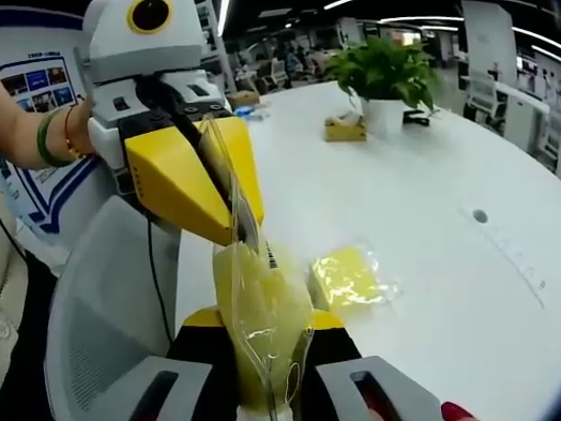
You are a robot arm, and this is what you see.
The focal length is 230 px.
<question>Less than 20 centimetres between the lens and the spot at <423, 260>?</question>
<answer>no</answer>
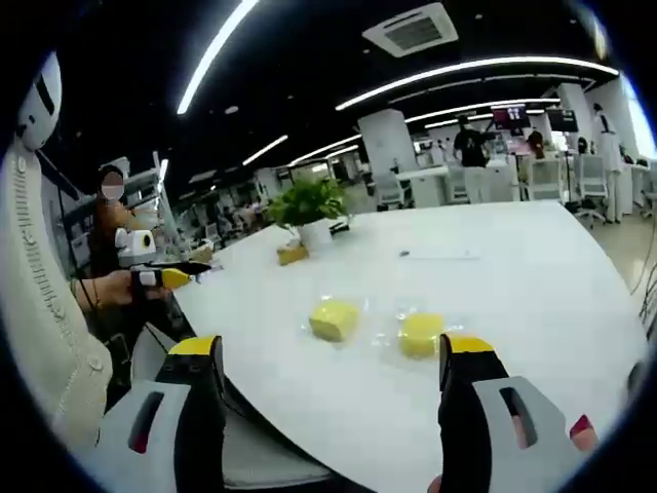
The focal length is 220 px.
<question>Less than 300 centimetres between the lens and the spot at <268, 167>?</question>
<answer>no</answer>
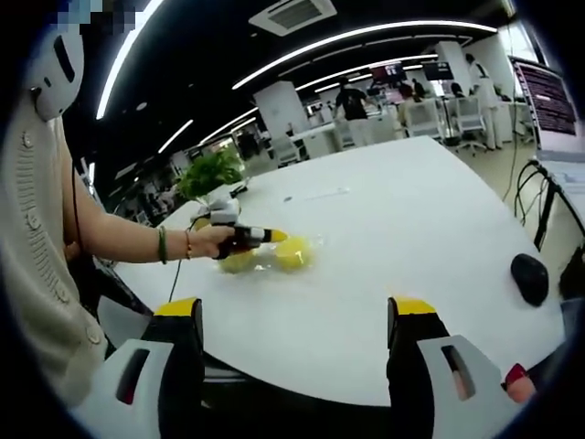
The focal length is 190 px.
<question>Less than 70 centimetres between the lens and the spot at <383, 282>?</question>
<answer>yes</answer>
